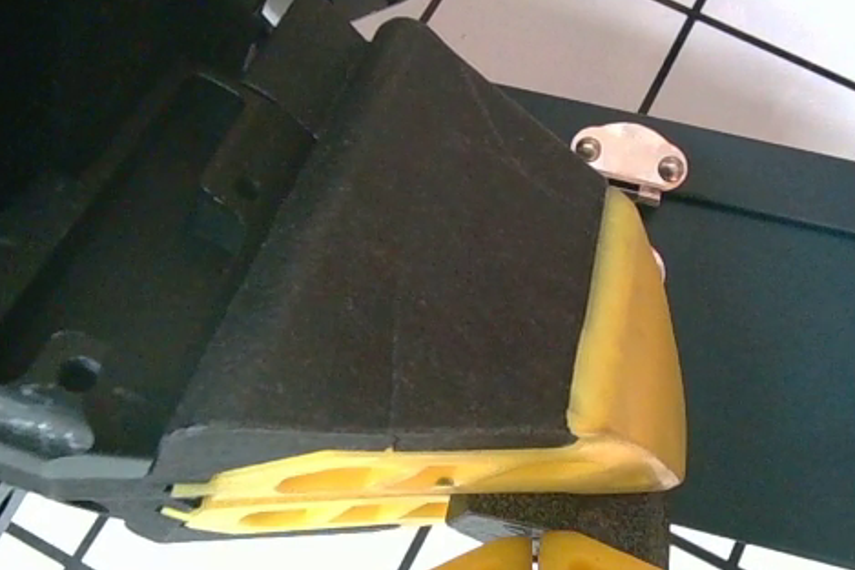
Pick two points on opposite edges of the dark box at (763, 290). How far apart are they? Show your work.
Physical size ~ 7.5 cm
Edges: (711, 530), (795, 150)
Apparent size = sqrt((795 - 711)**2 + (530 - 150)**2) = 389 px
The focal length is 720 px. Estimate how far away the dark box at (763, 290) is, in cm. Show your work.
Distance from the camera = focal length * physical size / apparent size = 720 * 7.5 / 389 = 13.9 cm
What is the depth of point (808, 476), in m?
0.130
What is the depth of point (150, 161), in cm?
7.1
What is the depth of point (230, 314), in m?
0.066
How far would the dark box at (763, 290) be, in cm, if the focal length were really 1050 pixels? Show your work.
Distance from the camera = focal length * physical size / apparent size = 1050 * 7.5 / 389 = 20.2 cm
